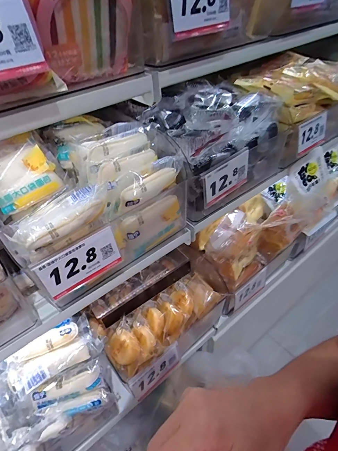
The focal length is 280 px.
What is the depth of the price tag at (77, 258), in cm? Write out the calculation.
Endpoints: (43, 285), (117, 244)
Real size ~ 10.3 cm
Size in the image = sqrt((117 - 43)**2 + (285 - 244)**2) = 85 px
Distance = focal length * real size / size in the image = 280 * 10.3 / 85 = 33.9 cm
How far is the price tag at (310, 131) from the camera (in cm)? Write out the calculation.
Endpoints: (326, 111), (297, 156)
Real size ~ 10.6 cm
Size in the image = sqrt((326 - 297)**2 + (156 - 111)**2) = 54 px
Distance = focal length * real size / size in the image = 280 * 10.6 / 54 = 55.0 cm
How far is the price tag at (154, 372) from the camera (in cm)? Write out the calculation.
Endpoints: (132, 393), (178, 354)
Real size ~ 10.3 cm
Size in the image = sqrt((178 - 132)**2 + (393 - 354)**2) = 60 px
Distance = focal length * real size / size in the image = 280 * 10.3 / 60 = 48.1 cm
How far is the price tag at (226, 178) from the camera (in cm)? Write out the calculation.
Endpoints: (248, 149), (204, 208)
Real size ~ 11.9 cm
Size in the image = sqrt((248 - 204)**2 + (208 - 149)**2) = 74 px
Distance = focal length * real size / size in the image = 280 * 11.9 / 74 = 45.0 cm
